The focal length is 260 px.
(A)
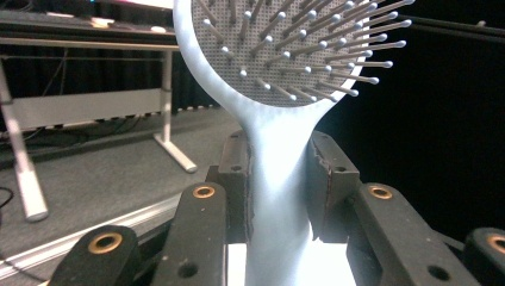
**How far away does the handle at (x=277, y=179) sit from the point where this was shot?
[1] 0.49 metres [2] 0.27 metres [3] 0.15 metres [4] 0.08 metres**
4

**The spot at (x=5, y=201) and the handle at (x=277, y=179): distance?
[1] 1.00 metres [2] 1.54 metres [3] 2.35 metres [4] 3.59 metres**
2

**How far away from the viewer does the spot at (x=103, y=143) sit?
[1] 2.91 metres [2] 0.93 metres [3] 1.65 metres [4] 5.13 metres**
3

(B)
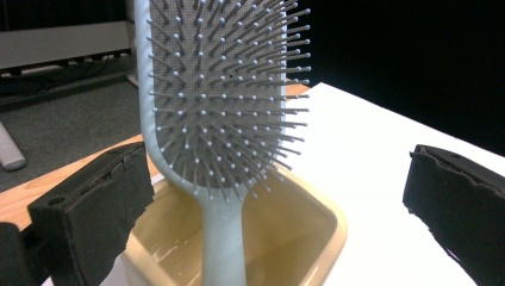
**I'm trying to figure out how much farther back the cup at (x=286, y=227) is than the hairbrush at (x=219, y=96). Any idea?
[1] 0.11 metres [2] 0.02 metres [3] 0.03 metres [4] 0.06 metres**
4

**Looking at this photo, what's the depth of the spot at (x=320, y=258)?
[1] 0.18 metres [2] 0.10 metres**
2

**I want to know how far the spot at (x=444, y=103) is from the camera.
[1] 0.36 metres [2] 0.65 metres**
2

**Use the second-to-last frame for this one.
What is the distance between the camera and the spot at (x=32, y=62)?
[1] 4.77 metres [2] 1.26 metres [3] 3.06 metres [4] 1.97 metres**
2

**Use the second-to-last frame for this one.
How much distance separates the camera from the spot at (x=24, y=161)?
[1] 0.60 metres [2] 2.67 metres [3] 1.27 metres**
3

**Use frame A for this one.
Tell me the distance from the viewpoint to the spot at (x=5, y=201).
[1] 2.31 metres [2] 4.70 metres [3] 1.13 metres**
3

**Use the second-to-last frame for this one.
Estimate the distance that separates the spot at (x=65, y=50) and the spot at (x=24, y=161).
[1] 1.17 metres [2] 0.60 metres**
2

